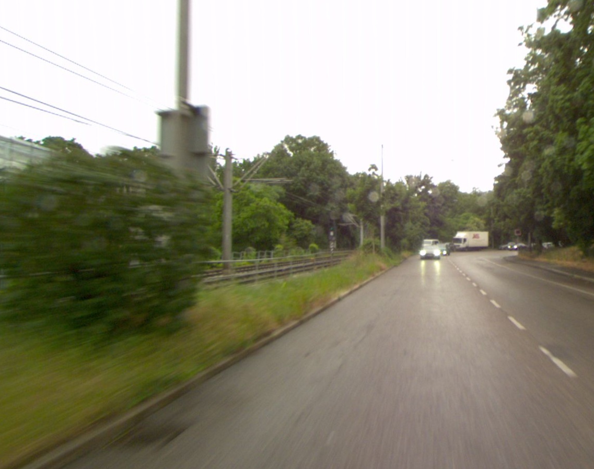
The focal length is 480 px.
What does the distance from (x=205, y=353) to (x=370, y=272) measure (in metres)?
15.3

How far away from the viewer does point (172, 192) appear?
22.0 feet

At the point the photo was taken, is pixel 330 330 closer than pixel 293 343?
No

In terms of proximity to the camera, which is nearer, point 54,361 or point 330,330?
point 54,361

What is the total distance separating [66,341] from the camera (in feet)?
19.1

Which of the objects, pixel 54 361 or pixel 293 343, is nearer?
pixel 54 361

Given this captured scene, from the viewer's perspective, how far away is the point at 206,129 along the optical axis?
26.0 feet

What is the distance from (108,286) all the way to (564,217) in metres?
24.6

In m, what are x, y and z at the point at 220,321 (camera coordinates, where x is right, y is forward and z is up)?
(-1.01, 7.58, -1.30)

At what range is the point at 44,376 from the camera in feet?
17.3

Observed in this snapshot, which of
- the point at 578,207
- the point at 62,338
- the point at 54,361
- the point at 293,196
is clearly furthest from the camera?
the point at 293,196

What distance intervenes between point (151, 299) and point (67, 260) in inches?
36.8

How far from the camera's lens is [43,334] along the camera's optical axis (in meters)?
5.59

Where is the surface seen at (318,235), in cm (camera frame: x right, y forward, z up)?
(419, 7509, -24)

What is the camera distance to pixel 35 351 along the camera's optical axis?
538 cm

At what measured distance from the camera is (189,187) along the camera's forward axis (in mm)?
6980

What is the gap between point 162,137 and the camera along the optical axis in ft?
27.3

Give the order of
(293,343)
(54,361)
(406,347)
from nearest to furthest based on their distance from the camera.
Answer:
(54,361)
(406,347)
(293,343)

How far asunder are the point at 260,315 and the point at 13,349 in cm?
358

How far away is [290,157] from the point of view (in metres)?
82.2

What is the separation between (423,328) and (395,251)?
98.4 feet

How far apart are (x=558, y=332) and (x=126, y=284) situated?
271 inches

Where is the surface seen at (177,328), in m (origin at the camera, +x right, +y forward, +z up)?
(-1.55, 7.42, -1.34)
